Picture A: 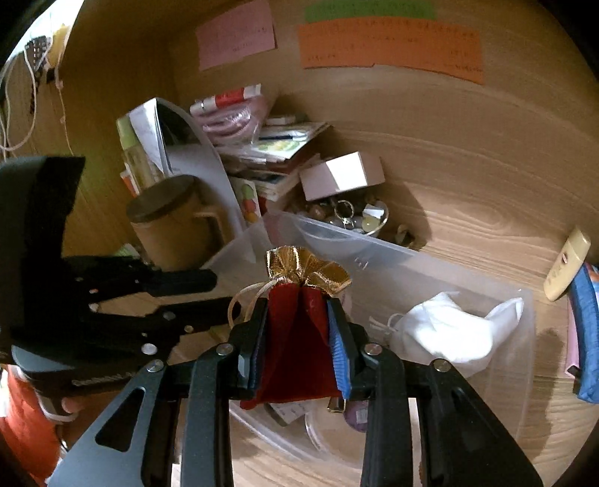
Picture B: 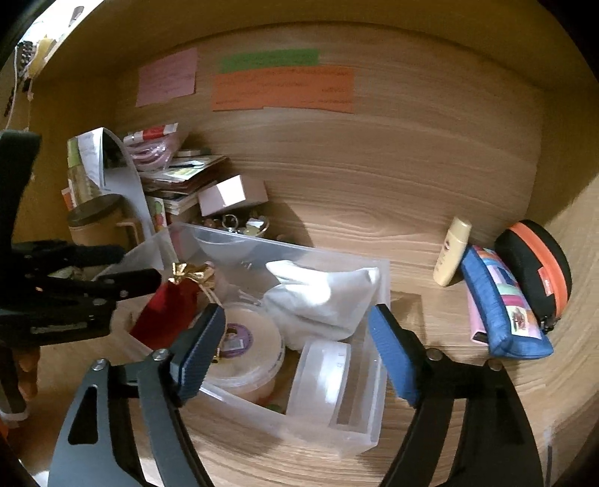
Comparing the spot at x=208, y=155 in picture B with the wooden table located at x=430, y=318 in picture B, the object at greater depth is the spot at x=208, y=155 in picture B.
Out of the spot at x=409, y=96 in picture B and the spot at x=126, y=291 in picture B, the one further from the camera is the spot at x=409, y=96 in picture B.
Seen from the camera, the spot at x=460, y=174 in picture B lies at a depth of 0.250m.
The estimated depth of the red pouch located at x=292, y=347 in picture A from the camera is 0.101m.
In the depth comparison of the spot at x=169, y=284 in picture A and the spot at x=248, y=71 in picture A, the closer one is the spot at x=169, y=284 in picture A.
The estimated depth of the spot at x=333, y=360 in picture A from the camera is 0.088m.
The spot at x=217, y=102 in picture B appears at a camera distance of 0.284m.
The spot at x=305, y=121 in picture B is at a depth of 0.276m.
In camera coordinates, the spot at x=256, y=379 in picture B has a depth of 0.117m.
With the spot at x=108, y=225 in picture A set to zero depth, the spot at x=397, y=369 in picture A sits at -0.219m.
